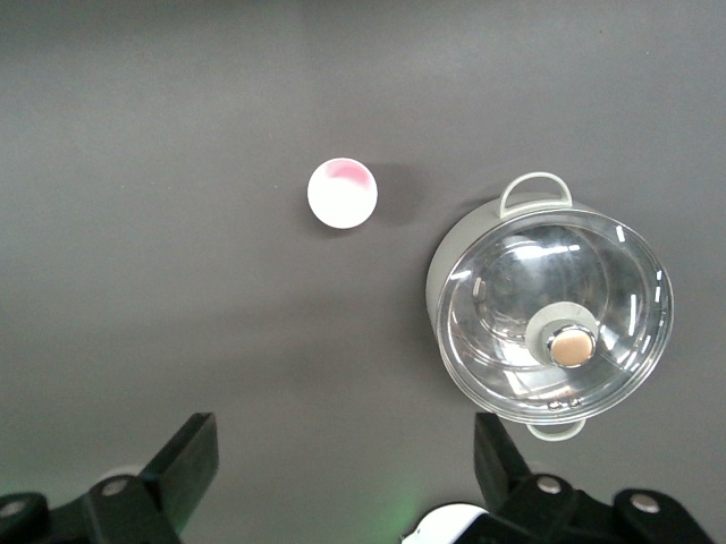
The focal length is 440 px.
Operator: Please compare the cup at (343, 194) and the pot at (548, 316) and say which is nearer to the camera.
Robot: the pot
Operator: Please compare point (353, 43) and point (329, 304) and say which is nearer to the camera.
Robot: point (353, 43)
Operator: distance from camera to point (90, 240)?
Robot: 59.1cm
Operator: Give me the depth of point (6, 410).
Robot: 66.6cm
Operator: Point (115, 362) — depth?
Robot: 63.7cm
Operator: What depth does the camera see point (372, 299) at?
Robot: 59.2cm
